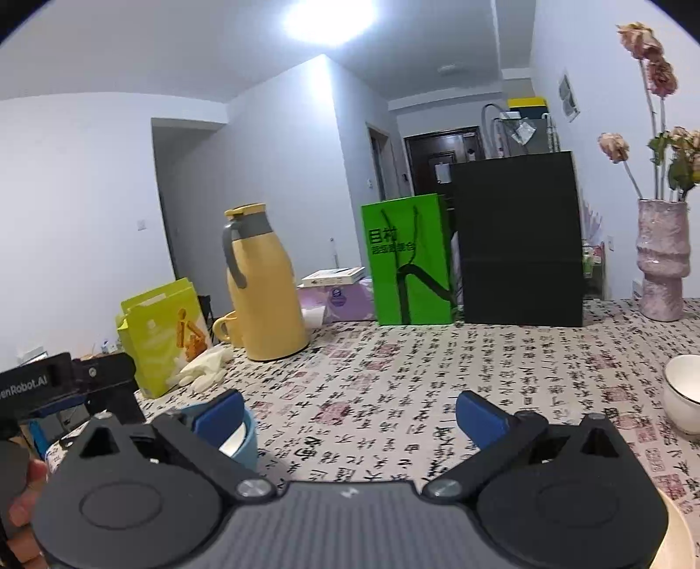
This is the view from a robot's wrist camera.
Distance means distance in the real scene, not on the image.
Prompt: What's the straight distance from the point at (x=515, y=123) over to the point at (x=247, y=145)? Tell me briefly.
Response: About 2.88 metres, straight-line.

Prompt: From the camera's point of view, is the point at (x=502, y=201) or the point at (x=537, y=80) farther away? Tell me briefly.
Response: That's the point at (x=537, y=80).

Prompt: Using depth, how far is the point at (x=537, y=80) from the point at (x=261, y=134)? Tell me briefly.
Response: About 3.10 metres, straight-line.

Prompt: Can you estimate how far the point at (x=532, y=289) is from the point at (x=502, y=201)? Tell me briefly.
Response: They're about 0.18 metres apart.

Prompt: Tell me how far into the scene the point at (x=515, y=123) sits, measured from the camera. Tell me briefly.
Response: Looks like 2.47 metres.

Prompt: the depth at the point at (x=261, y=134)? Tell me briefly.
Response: It's roughly 3.09 metres from the lens.

